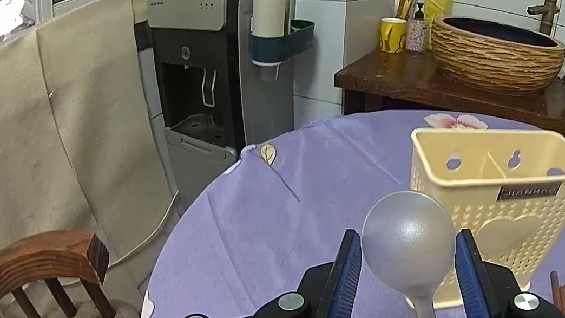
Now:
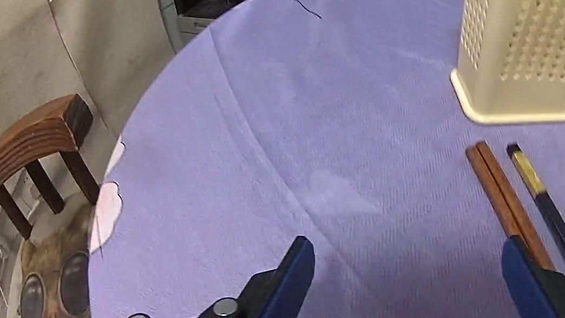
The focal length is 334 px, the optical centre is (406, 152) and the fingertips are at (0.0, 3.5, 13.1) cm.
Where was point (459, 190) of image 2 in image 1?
out of view
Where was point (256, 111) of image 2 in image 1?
[256, 292]
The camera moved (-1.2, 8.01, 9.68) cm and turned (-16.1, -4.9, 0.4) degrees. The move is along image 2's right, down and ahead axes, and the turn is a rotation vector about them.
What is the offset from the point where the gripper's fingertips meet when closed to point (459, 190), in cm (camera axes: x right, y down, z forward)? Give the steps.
In image 1: out of view, so can't triangulate
Depth: about 18.0 cm
Right of the camera = (x - centre x) * depth / focal length = (459 - 406) * 18.0 / 334 = 2.9 cm
Down from the camera = (y - centre y) * depth / focal length = (190 - 152) * 18.0 / 334 = 2.0 cm
Offset = (right, down, depth) - fingertips = (2.9, 2.0, 18.0) - (0.0, 3.5, 13.1) = (2.9, -1.5, 4.9) cm
Between the fingers? no
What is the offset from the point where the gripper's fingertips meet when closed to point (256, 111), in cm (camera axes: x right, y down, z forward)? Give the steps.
In image 1: (256, 292)
Lens distortion: too large to triangulate
Depth: about 21.4 cm
Right of the camera: about -10.5 cm
Down from the camera: about -2.9 cm
Offset = (right, down, depth) - fingertips = (-10.5, -2.9, 21.4) - (0.0, 3.5, 13.1) = (-10.5, -6.4, 8.3) cm
Between the fingers? no
